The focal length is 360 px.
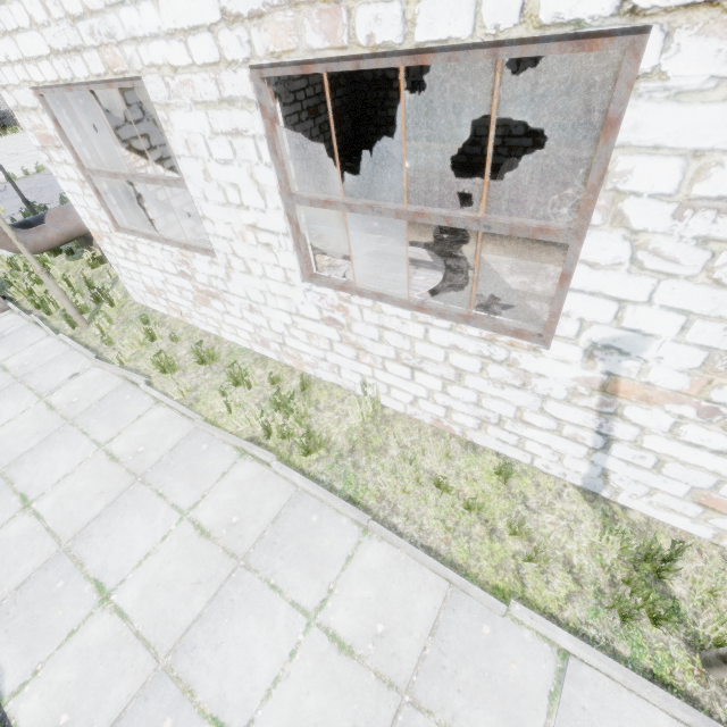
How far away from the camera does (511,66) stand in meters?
9.34

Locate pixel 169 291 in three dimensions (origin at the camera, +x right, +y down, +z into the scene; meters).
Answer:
(-3.69, -1.37, 6.92)

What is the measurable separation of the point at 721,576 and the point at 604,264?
2860 mm

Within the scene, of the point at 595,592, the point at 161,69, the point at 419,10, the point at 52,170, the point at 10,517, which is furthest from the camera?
the point at 52,170

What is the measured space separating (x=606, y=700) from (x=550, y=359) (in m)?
2.70

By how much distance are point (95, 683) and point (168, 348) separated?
4.96 meters

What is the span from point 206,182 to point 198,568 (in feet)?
14.4

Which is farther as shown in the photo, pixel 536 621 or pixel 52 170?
pixel 52 170

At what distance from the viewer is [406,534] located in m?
3.95

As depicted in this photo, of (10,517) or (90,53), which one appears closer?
(90,53)

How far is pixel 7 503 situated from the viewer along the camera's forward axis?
4789 mm

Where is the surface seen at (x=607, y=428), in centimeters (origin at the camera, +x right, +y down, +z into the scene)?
(229, 61, 341)

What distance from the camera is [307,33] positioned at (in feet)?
8.75

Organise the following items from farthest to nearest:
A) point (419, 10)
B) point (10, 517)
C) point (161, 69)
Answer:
point (10, 517)
point (161, 69)
point (419, 10)

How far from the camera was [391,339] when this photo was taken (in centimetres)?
429

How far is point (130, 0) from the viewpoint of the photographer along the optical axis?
131 inches

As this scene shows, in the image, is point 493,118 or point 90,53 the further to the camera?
point 493,118

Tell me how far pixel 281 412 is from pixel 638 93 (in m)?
4.90

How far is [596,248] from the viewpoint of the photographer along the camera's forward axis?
2.51m

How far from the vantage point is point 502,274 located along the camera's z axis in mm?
6715

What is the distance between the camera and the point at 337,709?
300cm

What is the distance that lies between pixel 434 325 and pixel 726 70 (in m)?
2.49

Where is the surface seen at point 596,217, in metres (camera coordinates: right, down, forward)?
(1.54, -0.96, 2.40)
